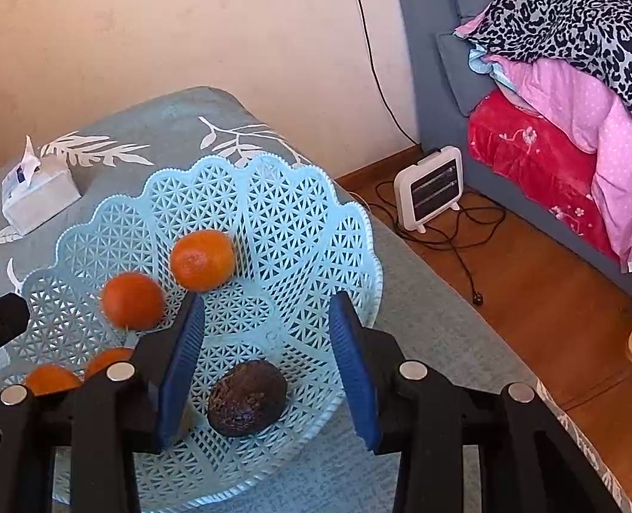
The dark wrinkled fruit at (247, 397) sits 140 mm from the camera.
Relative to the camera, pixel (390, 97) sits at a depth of 1430 mm.
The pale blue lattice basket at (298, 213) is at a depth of 212 mm.
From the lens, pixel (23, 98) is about 809 mm away.
